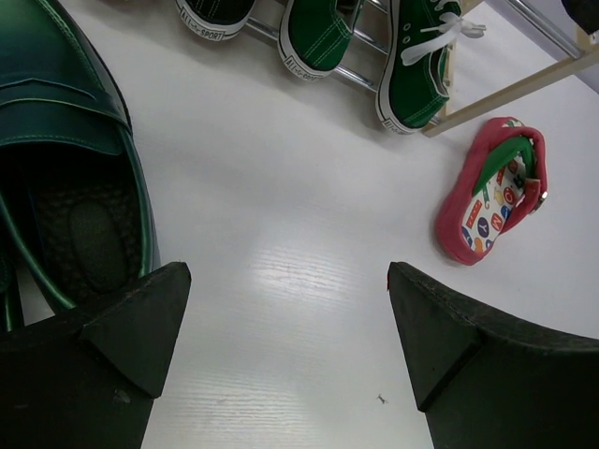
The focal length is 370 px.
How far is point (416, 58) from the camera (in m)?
0.367
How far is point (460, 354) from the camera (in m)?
0.085
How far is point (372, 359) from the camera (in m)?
0.404
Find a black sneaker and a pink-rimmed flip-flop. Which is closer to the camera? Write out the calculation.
Black sneaker: at (217, 21), depth: about 30.2 cm
Pink-rimmed flip-flop: at (500, 187), depth: about 50.2 cm
Depths: 30.2 < 50.2
Closer to the camera: black sneaker
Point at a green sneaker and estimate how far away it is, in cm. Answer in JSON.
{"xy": [316, 27], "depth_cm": 32.0}
